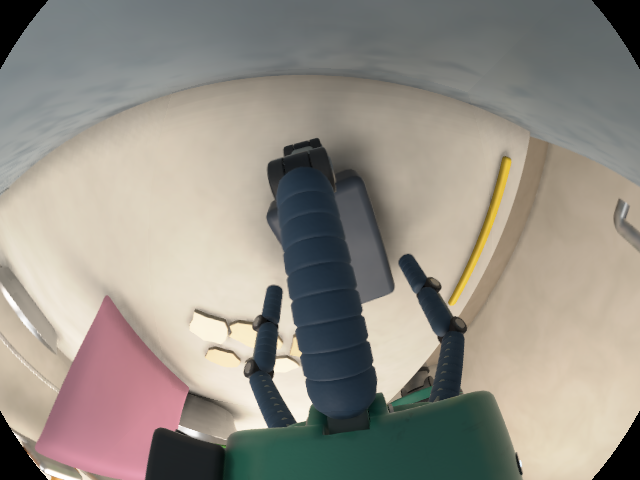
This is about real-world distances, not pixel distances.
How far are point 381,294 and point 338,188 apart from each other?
0.386 feet

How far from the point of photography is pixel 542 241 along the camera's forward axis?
0.99 metres

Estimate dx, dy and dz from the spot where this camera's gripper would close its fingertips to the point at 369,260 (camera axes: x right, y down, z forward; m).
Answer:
(0.033, 0.015, 0.007)

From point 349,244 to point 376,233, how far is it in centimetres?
2.3

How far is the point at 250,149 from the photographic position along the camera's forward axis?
0.16 m

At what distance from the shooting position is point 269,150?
0.534 ft

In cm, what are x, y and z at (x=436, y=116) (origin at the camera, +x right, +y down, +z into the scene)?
(10.1, -10.7, 15.0)

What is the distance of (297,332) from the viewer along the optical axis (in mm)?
43

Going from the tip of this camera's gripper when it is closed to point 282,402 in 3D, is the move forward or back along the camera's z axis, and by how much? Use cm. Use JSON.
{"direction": "back", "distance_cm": 7.6}

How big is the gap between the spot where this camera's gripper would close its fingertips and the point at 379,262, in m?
0.05

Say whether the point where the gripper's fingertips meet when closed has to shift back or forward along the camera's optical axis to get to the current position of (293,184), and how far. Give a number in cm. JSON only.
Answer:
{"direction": "back", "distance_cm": 12.4}

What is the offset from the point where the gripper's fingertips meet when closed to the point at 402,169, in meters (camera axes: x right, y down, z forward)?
(0.063, -0.065, 0.001)

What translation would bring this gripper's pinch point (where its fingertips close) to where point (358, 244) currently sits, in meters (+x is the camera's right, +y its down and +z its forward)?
(0.022, 0.001, -0.002)

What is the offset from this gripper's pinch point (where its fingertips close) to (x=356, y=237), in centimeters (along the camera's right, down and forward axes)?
(1.9, -0.5, -0.6)

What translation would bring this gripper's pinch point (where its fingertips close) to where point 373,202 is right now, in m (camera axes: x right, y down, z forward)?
(0.039, -0.037, 0.017)

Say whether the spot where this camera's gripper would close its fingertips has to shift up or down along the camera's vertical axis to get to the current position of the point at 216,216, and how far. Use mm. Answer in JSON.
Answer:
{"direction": "up", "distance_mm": 25}

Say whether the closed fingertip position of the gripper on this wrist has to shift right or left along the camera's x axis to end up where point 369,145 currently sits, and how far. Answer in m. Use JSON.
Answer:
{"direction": "right", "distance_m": 0.031}

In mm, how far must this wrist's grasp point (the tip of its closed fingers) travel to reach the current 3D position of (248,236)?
84

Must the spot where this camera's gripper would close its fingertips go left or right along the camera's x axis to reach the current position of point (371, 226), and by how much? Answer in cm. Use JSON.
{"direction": "right", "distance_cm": 3.1}

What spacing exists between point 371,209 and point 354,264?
0.05m
